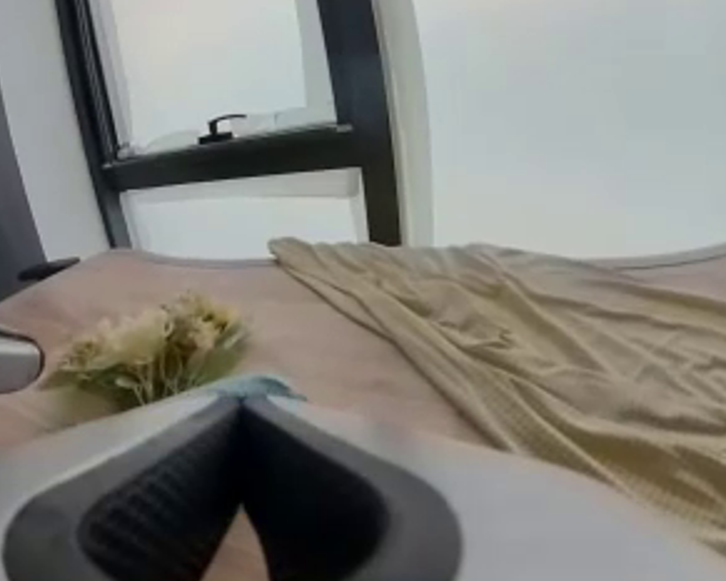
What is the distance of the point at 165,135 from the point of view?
0.974m

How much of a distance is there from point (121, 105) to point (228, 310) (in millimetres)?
1004

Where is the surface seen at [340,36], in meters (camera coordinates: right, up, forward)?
(-0.018, 0.522, 0.680)

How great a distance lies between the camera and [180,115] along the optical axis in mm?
932

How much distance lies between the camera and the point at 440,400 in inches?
13.49

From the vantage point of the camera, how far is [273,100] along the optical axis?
2.854 ft

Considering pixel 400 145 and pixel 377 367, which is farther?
pixel 400 145

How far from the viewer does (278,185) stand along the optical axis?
958mm

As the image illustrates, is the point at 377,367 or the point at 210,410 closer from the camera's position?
the point at 210,410

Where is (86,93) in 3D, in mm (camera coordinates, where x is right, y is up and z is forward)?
(-846, 608, 849)

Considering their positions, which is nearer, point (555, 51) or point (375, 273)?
point (375, 273)

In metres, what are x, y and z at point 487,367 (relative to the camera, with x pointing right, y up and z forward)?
(0.110, -0.069, 0.350)

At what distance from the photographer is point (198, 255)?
1.129m

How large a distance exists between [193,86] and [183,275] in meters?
0.637

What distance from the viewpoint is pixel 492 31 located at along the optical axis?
70.9cm

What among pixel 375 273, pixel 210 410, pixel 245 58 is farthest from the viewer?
pixel 245 58

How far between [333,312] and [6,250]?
1.202 m

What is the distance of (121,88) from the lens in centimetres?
91.0

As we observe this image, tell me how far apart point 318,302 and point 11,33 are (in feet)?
3.754

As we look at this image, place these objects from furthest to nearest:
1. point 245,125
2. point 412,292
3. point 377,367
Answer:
point 245,125
point 412,292
point 377,367

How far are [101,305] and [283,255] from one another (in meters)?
0.321

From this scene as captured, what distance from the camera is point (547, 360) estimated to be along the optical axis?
35.2 cm

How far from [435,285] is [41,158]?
1093mm
